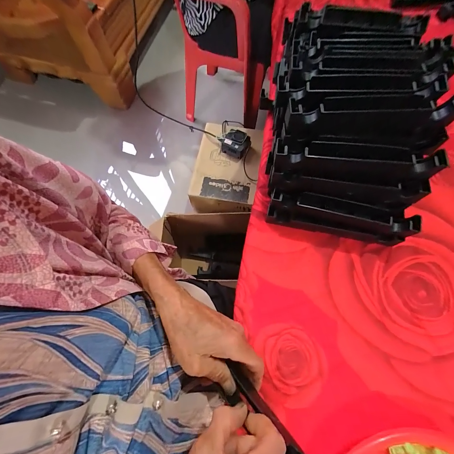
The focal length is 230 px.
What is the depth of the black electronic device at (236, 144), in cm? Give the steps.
Edges: (219, 137), (246, 151)
Real size ~ 10.6 cm
Size in pixels = sqrt((246 - 219)**2 + (151 - 137)**2) = 30 px
Distance = focal length * real size / size in pixels = 230 * 10.6 / 30 = 81.3 cm
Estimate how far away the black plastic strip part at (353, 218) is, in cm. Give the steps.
Edges: (269, 204), (418, 233)
Real size ~ 22.8 cm
Size in pixels = sqrt((418 - 269)**2 + (233 - 204)**2) = 152 px
Distance = focal length * real size / size in pixels = 230 * 22.8 / 152 = 34.5 cm
